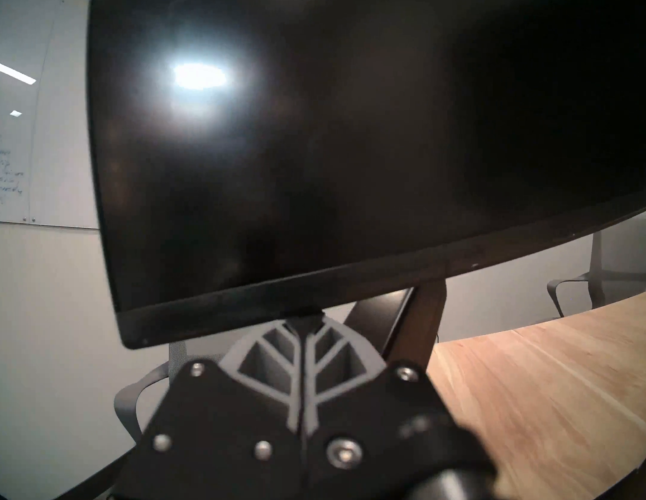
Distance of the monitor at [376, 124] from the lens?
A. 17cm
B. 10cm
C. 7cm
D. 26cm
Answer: B
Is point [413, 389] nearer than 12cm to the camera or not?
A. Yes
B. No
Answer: A
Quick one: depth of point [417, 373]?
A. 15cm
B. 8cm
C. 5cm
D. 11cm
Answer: B
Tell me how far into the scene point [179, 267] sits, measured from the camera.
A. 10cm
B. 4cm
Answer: A
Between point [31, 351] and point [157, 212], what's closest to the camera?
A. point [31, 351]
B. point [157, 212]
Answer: B
